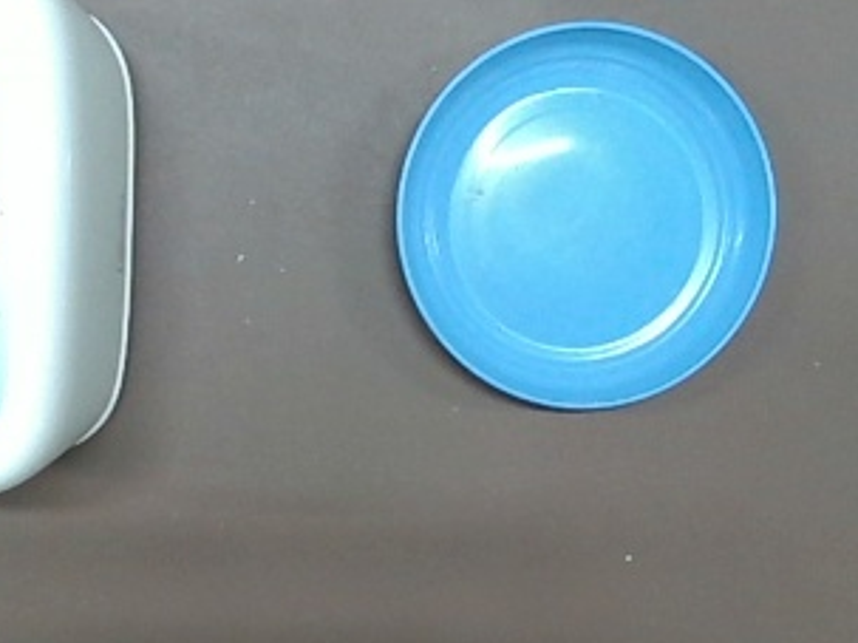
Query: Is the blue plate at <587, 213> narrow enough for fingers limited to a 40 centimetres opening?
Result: yes
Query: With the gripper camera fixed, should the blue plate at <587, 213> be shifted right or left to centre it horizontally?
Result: left
